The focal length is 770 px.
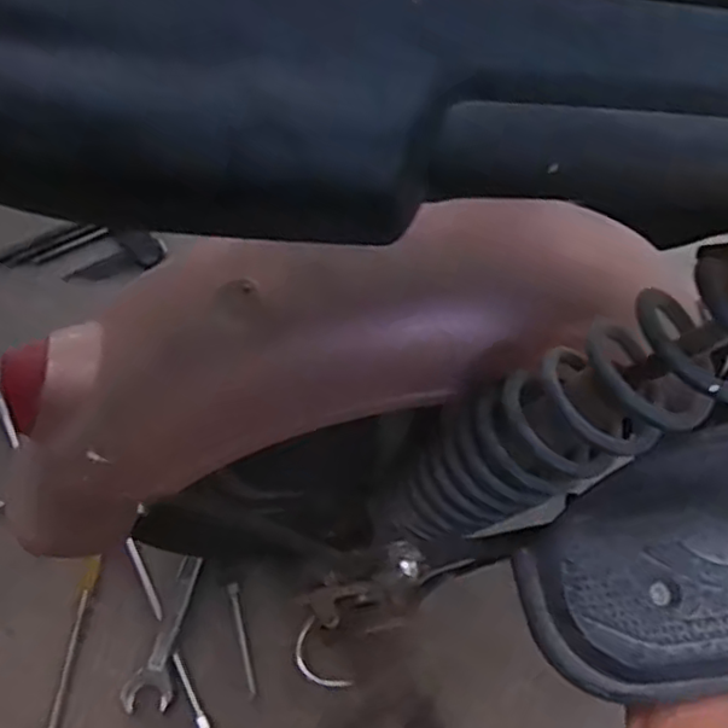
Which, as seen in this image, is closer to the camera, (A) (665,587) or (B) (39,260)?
(A) (665,587)

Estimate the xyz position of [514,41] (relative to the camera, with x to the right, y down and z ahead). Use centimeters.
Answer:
(2.8, -5.9, 14.0)

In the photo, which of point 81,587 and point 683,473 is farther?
point 81,587

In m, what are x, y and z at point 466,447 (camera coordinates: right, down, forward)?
(0.044, 0.036, 0.331)

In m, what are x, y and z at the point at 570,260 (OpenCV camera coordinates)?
(0.095, -0.048, 0.355)

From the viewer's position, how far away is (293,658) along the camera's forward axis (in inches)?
25.61

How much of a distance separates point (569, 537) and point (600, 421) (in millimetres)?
118

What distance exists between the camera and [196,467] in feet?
1.150

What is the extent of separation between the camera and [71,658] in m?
0.620

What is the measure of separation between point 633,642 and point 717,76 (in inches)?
12.35

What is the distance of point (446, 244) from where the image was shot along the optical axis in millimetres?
327

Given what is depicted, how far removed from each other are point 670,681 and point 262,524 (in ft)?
0.804

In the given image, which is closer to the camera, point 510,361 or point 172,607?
point 510,361

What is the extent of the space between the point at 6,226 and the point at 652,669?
1.972 feet

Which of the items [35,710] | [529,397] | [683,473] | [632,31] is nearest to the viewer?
[632,31]

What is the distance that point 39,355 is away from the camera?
1.167 feet

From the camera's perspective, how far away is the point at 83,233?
2.589 feet

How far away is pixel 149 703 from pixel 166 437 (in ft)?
1.186

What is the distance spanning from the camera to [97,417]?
35.4cm

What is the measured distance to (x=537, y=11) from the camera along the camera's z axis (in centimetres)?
14.1

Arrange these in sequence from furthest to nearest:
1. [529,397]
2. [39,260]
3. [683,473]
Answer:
[39,260] > [683,473] > [529,397]

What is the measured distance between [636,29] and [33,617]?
639 millimetres

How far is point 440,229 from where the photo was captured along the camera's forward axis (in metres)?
0.325
